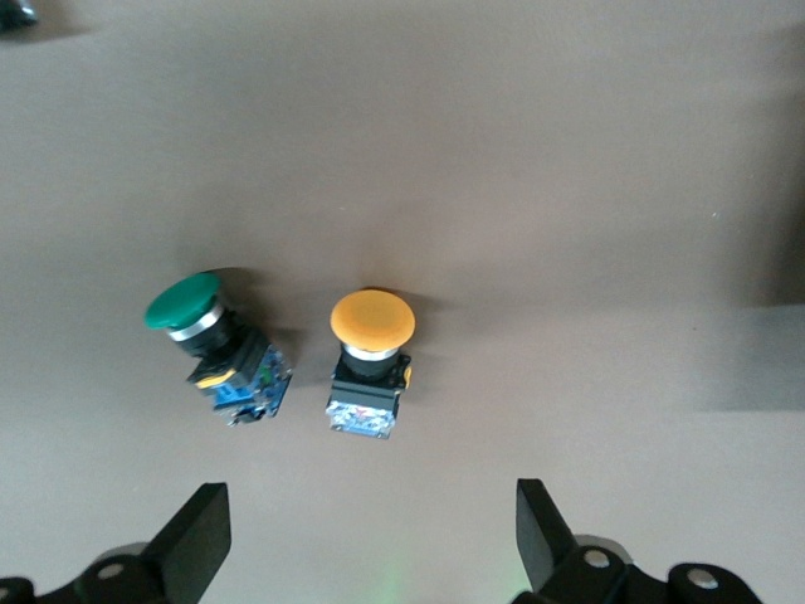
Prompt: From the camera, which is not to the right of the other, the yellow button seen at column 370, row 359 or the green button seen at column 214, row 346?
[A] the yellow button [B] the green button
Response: B

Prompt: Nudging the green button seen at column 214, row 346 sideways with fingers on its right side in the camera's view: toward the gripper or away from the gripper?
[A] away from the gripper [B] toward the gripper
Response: A

